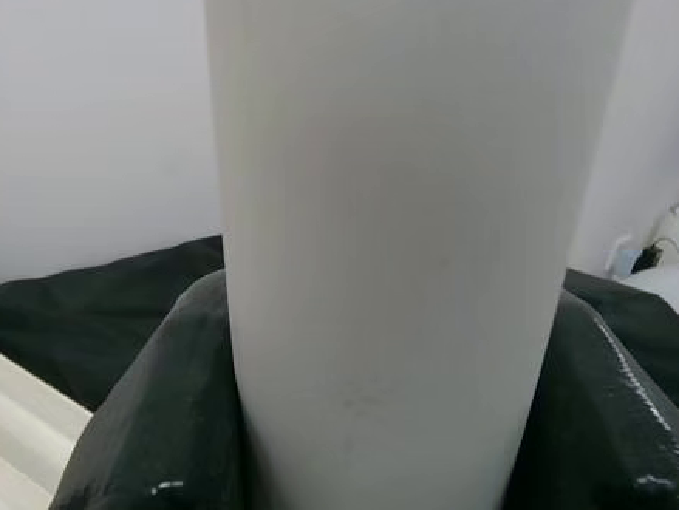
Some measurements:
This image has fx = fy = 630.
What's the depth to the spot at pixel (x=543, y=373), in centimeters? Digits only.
6.6
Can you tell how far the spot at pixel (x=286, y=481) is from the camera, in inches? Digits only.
2.6
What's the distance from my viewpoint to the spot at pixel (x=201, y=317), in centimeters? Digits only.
6.9
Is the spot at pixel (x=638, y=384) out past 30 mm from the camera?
yes
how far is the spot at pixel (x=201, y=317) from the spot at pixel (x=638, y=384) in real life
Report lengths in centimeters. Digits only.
4.6
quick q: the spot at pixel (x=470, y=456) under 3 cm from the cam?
no
